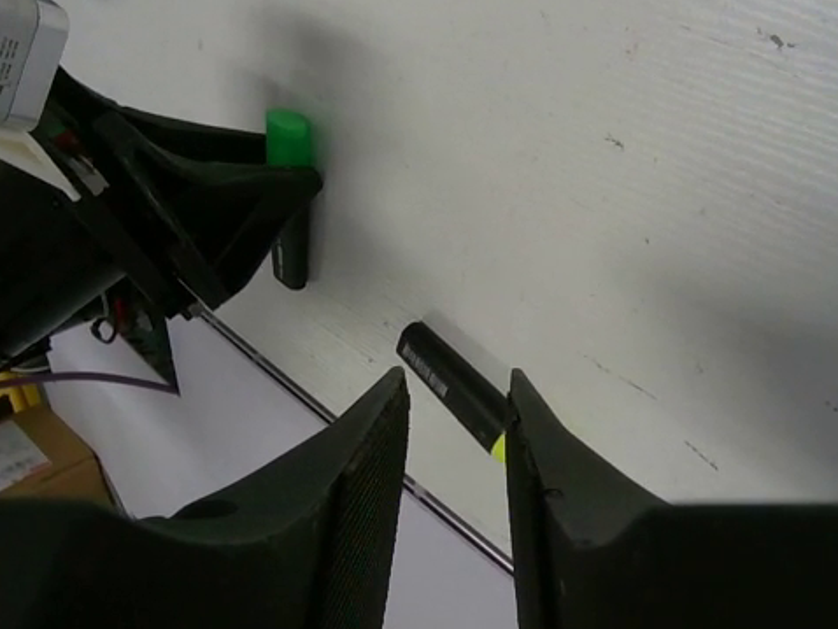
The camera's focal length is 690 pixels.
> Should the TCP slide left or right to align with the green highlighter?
Left.
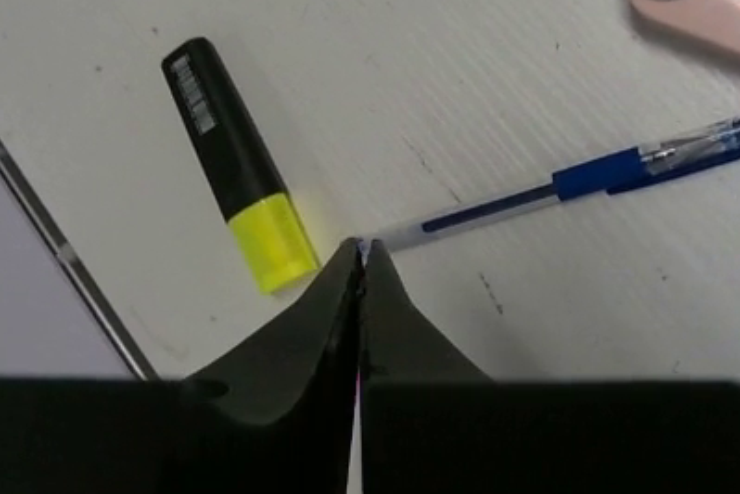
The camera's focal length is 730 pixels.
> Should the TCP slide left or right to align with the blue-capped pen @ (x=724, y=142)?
Right.
